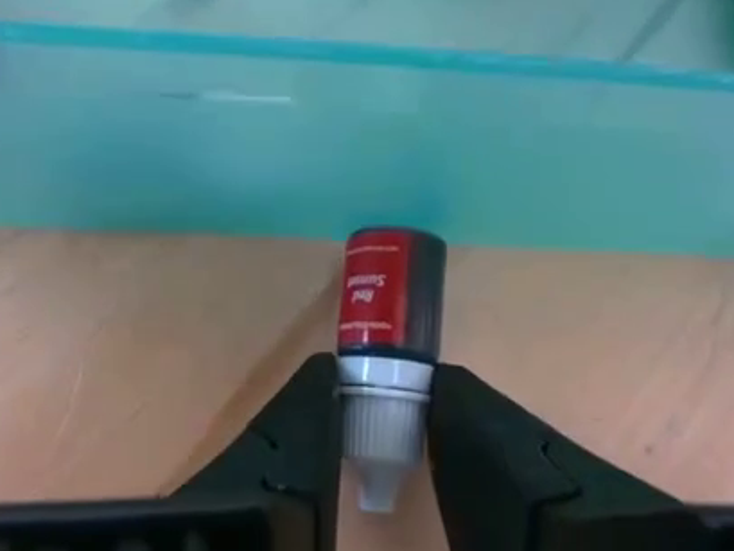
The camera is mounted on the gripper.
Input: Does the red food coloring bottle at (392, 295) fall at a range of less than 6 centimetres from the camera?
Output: no
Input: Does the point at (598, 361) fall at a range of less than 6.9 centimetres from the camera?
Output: no
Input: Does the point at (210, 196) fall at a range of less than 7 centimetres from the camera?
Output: no
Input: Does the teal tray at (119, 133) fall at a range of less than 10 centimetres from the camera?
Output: yes
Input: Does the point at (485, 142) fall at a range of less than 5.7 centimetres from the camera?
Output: no
